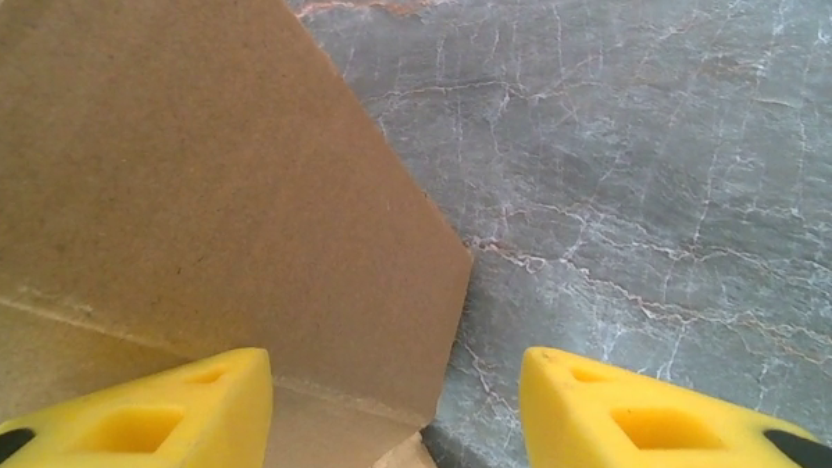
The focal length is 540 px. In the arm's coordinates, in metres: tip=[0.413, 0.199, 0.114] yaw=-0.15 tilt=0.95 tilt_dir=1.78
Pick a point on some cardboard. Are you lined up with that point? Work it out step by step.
Cardboard: pixel (172, 188)
Where the gripper would land if lowered straight down: (526, 390)
Gap right in the picture ≈ -0.018 m
Gap up in the picture ≈ 0.025 m
Picture right, in the arm's axes = (cos(yaw), sin(yaw)) = (cos(-0.15), sin(-0.15)) = (0.989, -0.149)
Picture up, in the arm's axes = (-sin(yaw), cos(yaw)) = (0.149, 0.989)
Move = gap right × picture right + gap up × picture up = -0.018 × (0.989, -0.149) + 0.025 × (0.149, 0.989) = (-0.014, 0.027) m
Goal = tip + move = (0.413, 0.199) + (-0.014, 0.027) = (0.399, 0.226) m
Distance to move = √((-0.014)² + 0.027²) = 0.030 m
Lined up (within 0.02 m)? 0.030 ≥ 0.02, so no
